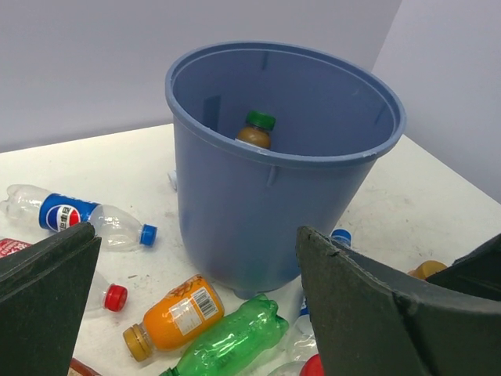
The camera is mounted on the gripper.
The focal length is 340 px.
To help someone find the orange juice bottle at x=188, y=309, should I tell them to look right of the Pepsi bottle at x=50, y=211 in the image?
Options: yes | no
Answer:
yes
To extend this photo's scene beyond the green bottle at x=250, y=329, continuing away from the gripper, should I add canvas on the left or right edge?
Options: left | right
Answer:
right
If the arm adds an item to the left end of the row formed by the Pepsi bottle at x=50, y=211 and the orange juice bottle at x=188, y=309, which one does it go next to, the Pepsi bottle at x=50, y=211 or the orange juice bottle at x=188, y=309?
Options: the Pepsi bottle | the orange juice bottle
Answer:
the Pepsi bottle
